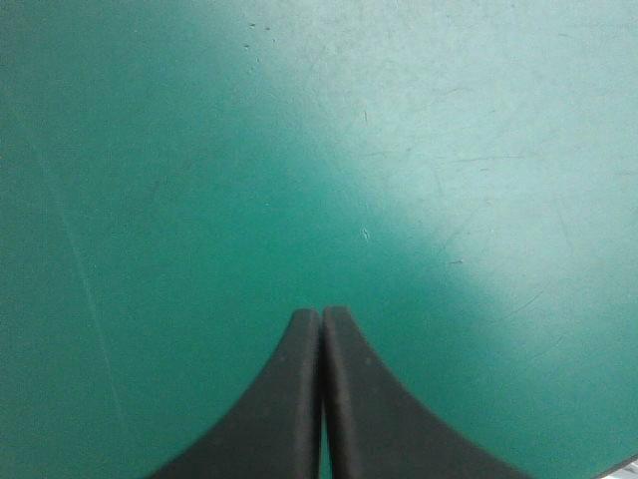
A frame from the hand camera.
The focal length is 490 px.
### What depth would a depth sensor at the camera report for the surface at column 403, row 111 in inches?
Close to 11.0 in.

### am i right that the surface at column 85, row 113 is further from camera than the surface at column 435, row 395
True or false?
True

### What's the depth to the surface at column 265, row 463 in inches?
2.4 in.

